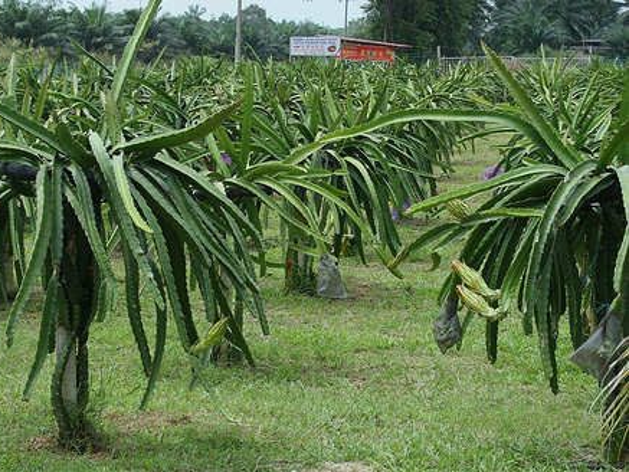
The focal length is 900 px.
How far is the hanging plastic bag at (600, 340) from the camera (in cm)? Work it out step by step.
Edges: (621, 308), (576, 365)
Real size ≈ 25.8 cm
Size in the image = sqrt((621 - 576)^2 + (365 - 308)^2) = 73 px
Depth = focal length * real size / size in the image = 900 * 25.8 / 73 = 318.1 cm
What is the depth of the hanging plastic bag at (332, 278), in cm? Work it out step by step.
Edges: (324, 252), (337, 299)
Real size ≈ 36.5 cm
Size in the image = sqrt((337 - 324)^2 + (299 - 252)^2) = 49 px
Depth = focal length * real size / size in the image = 900 * 36.5 / 49 = 670.4 cm
